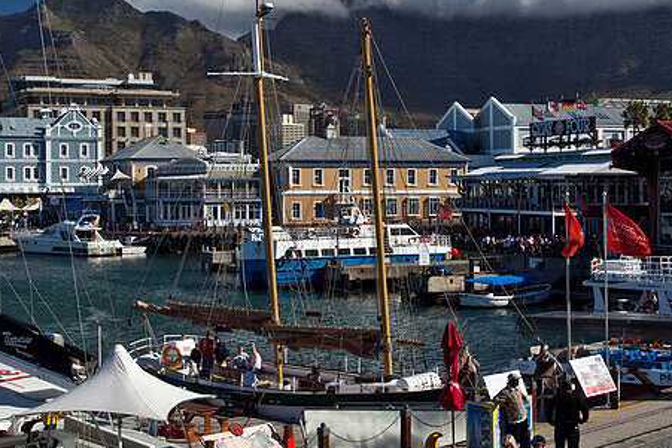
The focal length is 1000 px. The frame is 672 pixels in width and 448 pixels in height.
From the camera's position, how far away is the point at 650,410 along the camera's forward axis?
831 inches

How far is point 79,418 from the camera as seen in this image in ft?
56.0

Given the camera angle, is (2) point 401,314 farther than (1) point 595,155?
No

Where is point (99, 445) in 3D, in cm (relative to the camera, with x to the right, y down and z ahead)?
(-383, 359, 1636)

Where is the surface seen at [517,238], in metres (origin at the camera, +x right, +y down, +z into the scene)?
(12.79, 1.02, 69.80)

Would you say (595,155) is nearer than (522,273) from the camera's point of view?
No

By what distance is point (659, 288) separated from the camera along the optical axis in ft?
147

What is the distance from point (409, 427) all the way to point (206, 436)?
384cm

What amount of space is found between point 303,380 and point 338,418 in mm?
9235

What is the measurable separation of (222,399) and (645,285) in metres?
26.7

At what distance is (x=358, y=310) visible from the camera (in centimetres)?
5866

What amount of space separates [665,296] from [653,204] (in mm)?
19682

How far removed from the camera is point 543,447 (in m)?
12.2

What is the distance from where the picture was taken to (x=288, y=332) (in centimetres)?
2710

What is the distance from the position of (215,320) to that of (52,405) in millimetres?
15114

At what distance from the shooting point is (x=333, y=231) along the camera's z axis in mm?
73259

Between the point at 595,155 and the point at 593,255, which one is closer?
the point at 593,255

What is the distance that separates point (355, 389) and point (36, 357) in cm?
1116

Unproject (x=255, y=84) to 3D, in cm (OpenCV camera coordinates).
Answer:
(-265, -465, 3294)

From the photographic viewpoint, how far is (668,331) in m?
41.6

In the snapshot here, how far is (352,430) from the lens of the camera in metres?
18.1
